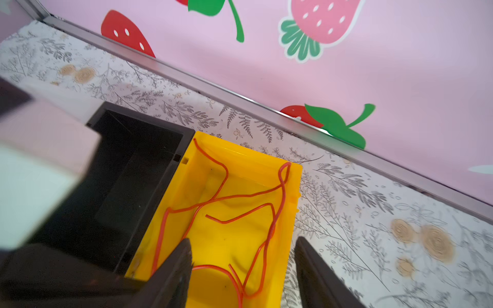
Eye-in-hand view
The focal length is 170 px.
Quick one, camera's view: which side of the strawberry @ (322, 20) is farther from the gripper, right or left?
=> right
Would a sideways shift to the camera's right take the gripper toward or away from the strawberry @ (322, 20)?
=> toward
